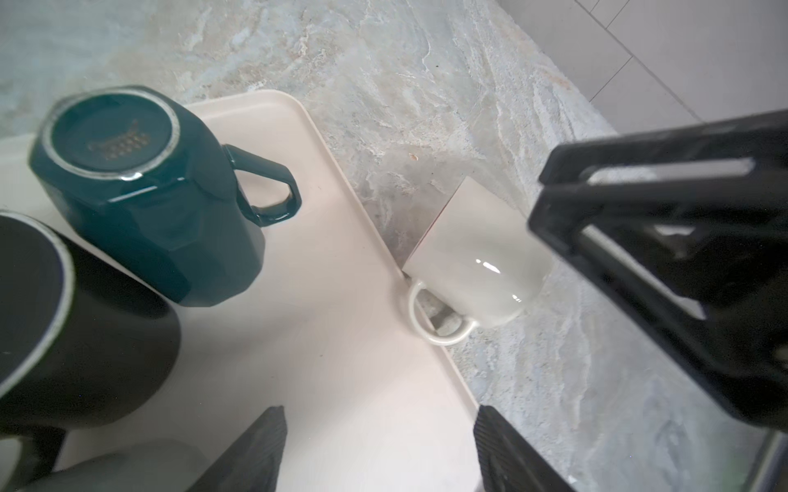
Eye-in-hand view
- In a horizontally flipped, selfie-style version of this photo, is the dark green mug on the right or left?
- right
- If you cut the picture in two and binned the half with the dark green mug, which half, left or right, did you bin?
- left
